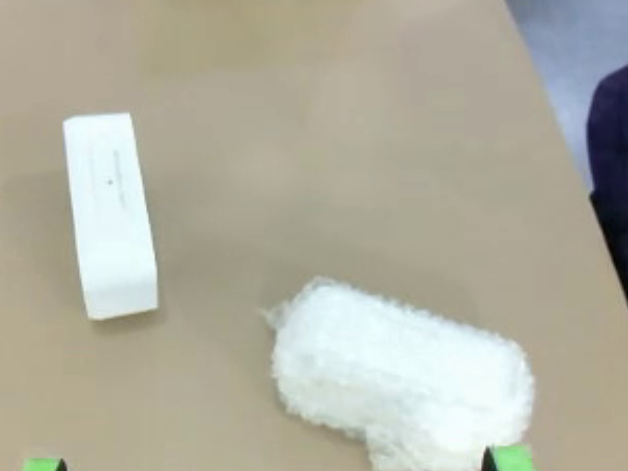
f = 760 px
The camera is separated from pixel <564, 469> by 49.2 centimetres.
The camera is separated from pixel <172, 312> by 51.5 centimetres.
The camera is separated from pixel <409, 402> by 42.5 centimetres.
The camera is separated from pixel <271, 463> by 47.0 centimetres.
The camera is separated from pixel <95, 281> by 45.1 centimetres.
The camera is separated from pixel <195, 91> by 62.0 centimetres.
